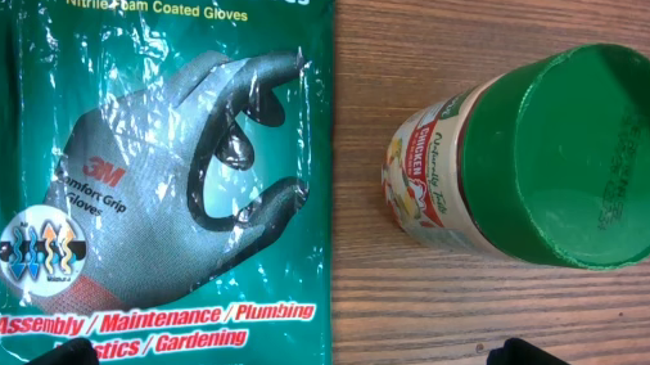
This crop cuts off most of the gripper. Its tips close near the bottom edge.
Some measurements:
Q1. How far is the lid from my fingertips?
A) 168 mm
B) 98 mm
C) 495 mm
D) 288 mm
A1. B)

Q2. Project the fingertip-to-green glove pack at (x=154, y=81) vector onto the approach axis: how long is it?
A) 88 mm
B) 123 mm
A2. A)

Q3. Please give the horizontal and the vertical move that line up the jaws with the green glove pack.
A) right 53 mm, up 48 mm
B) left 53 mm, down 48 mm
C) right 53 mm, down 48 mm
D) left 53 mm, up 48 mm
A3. D)

